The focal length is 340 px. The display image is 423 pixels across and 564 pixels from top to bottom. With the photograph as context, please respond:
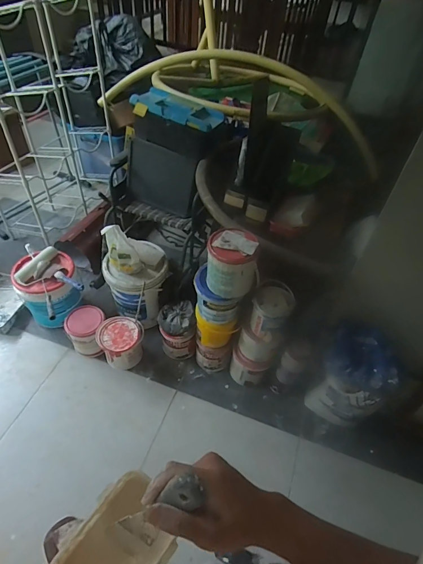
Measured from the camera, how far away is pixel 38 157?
225.0cm

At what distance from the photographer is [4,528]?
49.10 inches

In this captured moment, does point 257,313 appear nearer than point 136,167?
Yes

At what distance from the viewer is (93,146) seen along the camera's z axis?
2.453 m

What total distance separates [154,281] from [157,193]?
0.502m

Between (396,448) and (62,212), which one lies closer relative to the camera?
(396,448)

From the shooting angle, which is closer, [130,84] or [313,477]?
[313,477]

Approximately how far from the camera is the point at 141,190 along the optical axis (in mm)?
1834

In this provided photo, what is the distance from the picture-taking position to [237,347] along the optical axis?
155.6 cm

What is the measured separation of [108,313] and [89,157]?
1328 millimetres

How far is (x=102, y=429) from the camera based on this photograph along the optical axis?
1.485 meters

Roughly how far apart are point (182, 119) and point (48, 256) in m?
0.924

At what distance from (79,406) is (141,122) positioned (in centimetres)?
130.9

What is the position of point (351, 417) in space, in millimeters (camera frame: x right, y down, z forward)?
(574, 558, 1419)

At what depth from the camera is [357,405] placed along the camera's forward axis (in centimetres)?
133.8

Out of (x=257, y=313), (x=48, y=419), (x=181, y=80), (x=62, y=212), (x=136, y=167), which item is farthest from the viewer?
(x=62, y=212)

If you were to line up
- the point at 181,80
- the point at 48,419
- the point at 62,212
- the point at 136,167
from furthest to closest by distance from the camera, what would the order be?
the point at 62,212 > the point at 181,80 > the point at 136,167 > the point at 48,419

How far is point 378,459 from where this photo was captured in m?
1.449

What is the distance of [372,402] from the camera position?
4.283 ft

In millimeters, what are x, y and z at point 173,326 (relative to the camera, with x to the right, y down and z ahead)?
(-168, 201, 1545)

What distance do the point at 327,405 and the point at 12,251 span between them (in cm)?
201.2

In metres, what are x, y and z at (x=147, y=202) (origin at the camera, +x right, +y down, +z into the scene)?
(-0.347, -0.430, 1.872)

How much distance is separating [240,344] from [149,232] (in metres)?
1.206
